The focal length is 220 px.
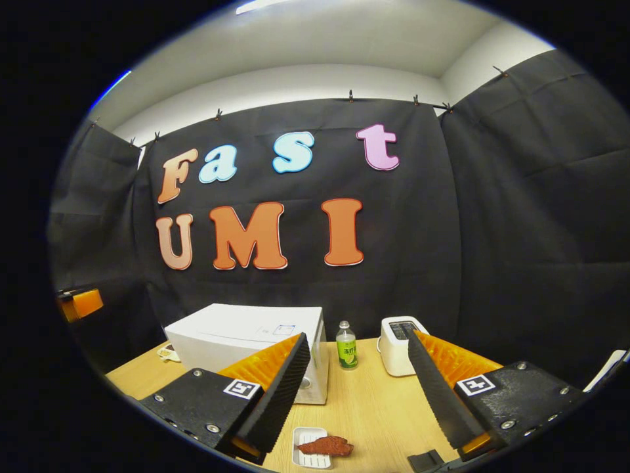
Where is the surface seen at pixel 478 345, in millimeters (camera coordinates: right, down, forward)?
(744, 601, 638)

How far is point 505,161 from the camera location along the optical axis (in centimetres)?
53.2

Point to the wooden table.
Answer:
(373, 408)

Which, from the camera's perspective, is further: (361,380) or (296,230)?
(296,230)

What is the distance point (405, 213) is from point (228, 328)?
0.873 m

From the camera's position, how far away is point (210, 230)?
924mm

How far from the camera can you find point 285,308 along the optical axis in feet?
2.235

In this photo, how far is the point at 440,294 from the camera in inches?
33.02

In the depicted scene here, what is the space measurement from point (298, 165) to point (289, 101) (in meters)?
0.505

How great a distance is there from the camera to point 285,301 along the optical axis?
898mm

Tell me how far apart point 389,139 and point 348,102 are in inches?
13.70

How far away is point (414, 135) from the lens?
898 mm

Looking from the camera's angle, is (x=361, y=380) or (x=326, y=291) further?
(x=326, y=291)

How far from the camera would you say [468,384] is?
5.0 cm

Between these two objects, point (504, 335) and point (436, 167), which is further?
point (436, 167)

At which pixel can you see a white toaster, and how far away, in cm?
[399, 345], 47.7 cm

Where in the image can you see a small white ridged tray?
(312,462)

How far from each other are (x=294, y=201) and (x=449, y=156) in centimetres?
88.3

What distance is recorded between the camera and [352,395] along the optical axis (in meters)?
0.426

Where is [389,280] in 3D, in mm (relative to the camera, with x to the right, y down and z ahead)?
(333, 230, 885)

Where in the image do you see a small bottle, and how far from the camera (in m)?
(346, 346), 0.568 m
